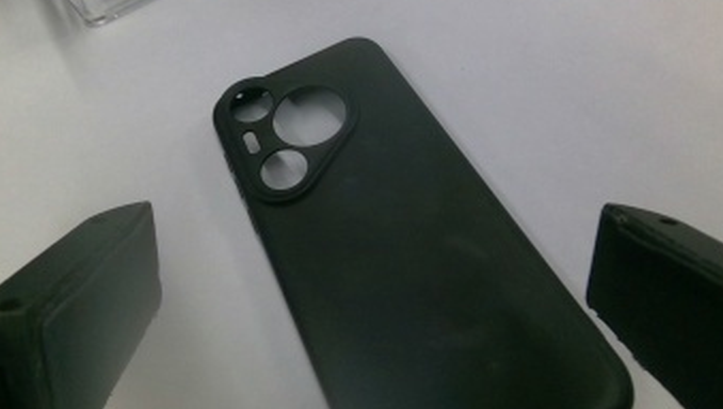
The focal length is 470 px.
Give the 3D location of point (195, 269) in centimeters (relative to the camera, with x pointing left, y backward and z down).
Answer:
(6.0, -16.5, 2.3)

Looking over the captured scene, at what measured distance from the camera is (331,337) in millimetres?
140

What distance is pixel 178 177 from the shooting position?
18.4 cm

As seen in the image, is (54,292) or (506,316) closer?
(54,292)

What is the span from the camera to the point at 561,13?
0.668 feet

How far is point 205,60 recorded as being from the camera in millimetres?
214

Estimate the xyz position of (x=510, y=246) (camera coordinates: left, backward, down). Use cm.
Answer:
(-4.6, -14.7, 1.3)

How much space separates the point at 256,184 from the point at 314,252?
0.035 metres

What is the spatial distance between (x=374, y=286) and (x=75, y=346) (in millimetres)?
94

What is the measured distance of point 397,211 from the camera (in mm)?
157

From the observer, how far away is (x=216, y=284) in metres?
0.161

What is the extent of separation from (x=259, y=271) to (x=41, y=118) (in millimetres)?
140

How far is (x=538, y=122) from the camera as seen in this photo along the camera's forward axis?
0.179 m

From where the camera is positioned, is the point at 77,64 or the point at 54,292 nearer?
the point at 54,292

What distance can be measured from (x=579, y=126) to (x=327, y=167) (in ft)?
0.310

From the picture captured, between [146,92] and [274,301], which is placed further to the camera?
[146,92]

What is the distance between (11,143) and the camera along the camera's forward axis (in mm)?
202

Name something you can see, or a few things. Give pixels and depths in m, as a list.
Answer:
- phone case (412, 254): 0.149 m
